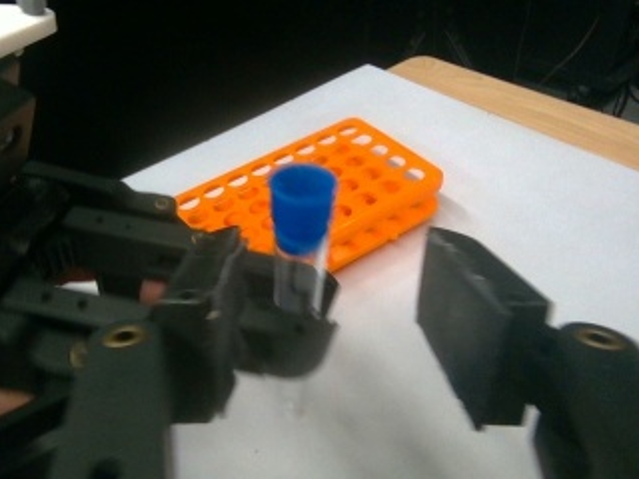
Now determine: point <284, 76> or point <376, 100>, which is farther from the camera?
Point <284, 76>

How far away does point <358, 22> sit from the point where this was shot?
137.1 centimetres

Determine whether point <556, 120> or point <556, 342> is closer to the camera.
Point <556, 342>

